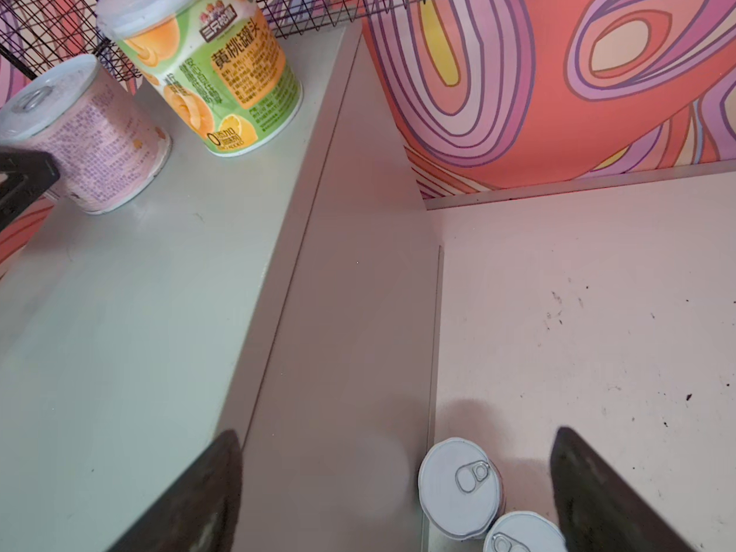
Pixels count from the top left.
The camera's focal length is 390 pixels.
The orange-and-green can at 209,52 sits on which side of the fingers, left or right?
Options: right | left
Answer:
left
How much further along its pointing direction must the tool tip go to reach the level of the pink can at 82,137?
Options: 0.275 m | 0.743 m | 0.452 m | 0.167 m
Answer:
0.167 m
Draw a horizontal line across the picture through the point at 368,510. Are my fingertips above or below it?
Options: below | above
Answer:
above
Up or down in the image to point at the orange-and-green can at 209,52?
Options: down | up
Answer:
up
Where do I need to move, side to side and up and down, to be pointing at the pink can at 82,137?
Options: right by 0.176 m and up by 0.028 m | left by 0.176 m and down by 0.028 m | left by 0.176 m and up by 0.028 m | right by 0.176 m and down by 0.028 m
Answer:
left by 0.176 m and up by 0.028 m
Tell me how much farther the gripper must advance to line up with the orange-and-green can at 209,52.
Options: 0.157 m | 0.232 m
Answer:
0.157 m
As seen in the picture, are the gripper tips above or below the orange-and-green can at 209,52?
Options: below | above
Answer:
below
